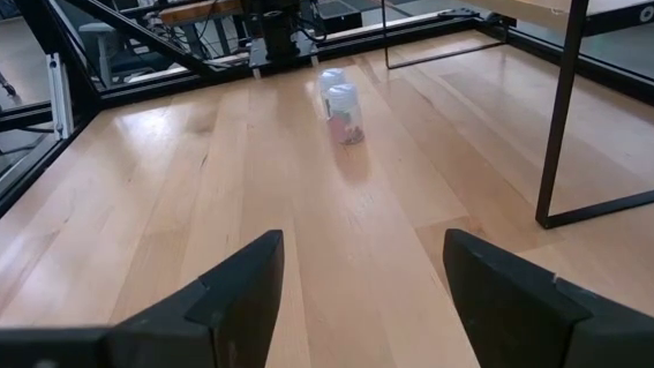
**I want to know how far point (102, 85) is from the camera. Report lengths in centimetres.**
70.8 centimetres.

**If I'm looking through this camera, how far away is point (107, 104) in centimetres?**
68.4 centimetres.

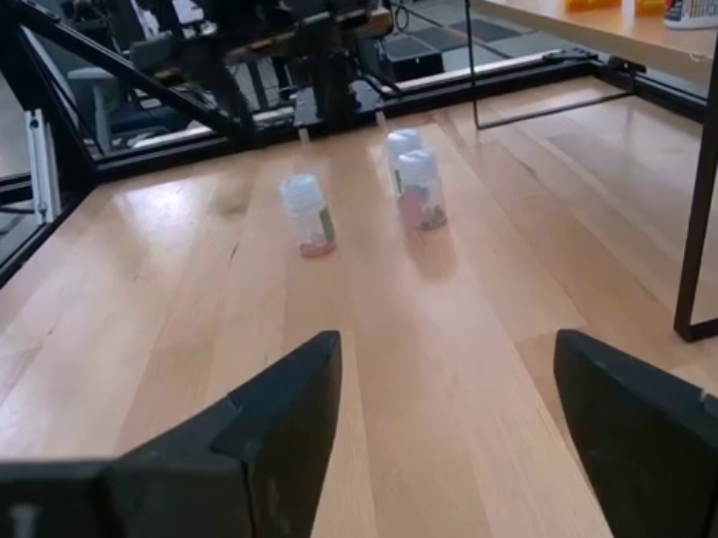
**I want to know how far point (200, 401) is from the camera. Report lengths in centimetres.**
30.8 centimetres.

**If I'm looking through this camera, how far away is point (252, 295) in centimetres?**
39.7 centimetres.

